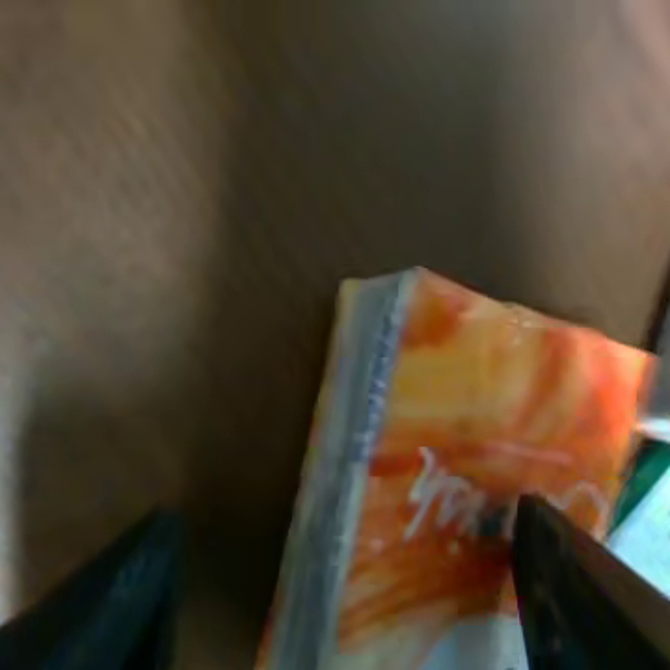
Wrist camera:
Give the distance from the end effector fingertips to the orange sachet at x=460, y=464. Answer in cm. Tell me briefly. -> About 2.6 centimeters straight-line.
